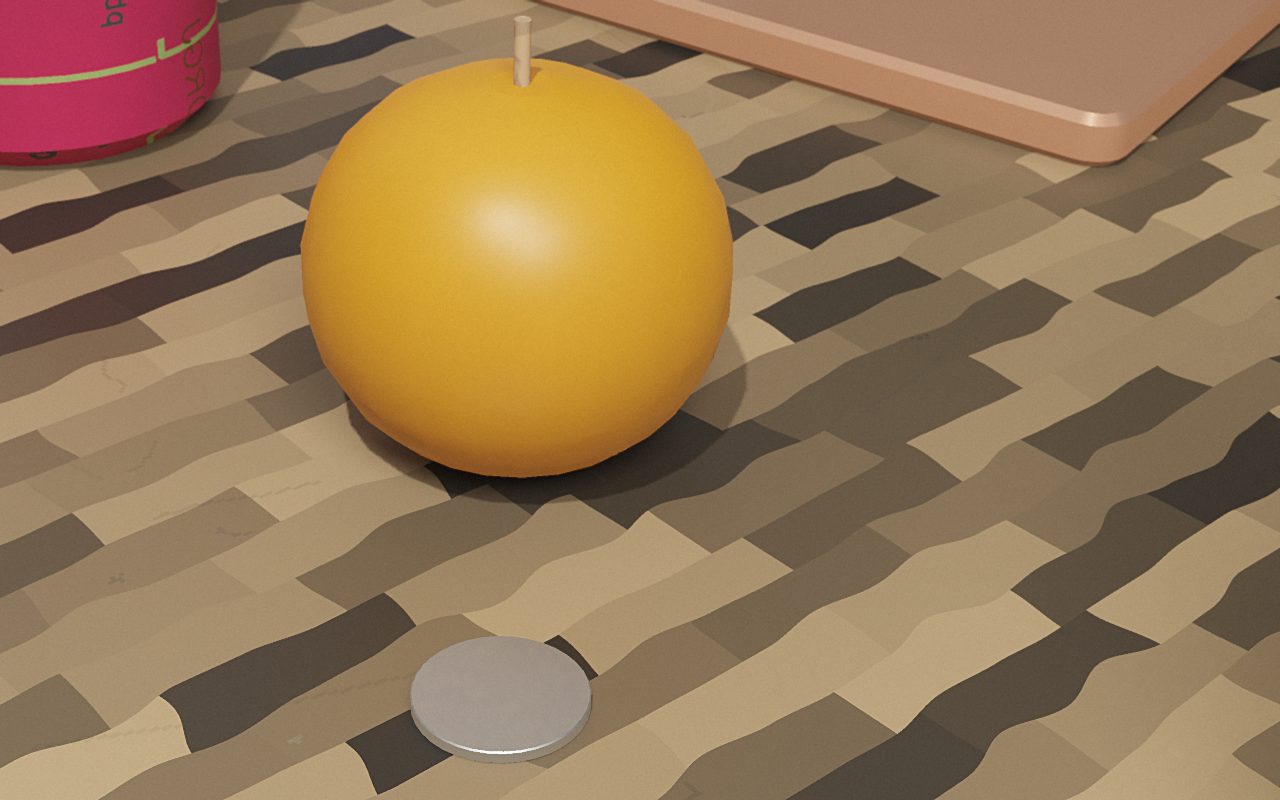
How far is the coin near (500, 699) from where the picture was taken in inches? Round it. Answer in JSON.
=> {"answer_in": 11}
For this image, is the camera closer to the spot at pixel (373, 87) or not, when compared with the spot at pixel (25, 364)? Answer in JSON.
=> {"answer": false}
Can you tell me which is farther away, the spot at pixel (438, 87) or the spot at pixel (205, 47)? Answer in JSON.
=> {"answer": "spot at pixel (205, 47)"}
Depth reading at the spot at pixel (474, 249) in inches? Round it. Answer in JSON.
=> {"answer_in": 12}
